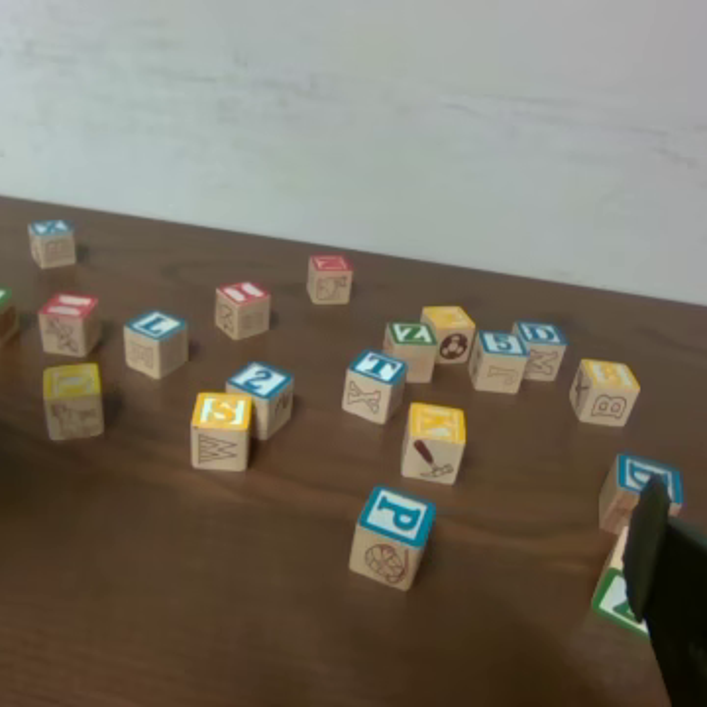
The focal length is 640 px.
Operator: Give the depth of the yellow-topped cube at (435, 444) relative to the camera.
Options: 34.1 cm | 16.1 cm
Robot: 34.1 cm
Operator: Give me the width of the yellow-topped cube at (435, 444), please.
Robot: 3.2 cm
